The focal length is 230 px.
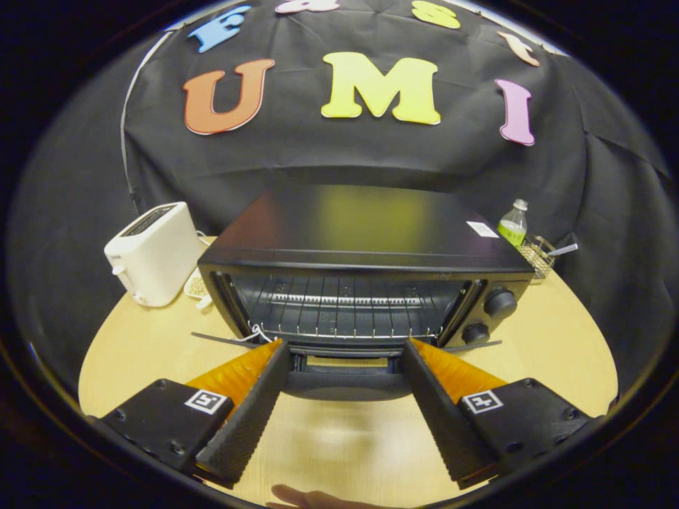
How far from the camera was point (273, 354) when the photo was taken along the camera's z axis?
0.408ft

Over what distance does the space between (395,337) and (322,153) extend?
0.553 metres

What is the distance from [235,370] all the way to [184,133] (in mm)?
796

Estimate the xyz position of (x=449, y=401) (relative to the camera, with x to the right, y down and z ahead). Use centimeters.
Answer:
(4.4, 6.8, 6.8)

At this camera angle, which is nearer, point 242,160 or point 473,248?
point 473,248

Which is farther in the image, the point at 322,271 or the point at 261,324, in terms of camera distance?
the point at 261,324

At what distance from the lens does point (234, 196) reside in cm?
63.5

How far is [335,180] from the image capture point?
2.034ft

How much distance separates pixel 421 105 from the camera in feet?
1.639

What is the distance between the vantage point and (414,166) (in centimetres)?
59.1

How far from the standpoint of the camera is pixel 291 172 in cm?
60.9

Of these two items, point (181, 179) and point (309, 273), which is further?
point (181, 179)

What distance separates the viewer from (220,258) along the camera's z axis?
0.179m

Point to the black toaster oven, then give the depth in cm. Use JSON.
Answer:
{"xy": [365, 247], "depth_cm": 19.2}

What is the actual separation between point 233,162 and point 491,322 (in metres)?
0.732

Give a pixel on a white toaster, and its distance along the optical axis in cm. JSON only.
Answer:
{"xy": [153, 253], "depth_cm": 31.0}

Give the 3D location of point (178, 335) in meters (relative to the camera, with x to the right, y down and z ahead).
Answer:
(-0.276, 0.152, 0.300)

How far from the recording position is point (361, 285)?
35.2 centimetres

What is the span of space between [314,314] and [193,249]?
336 mm
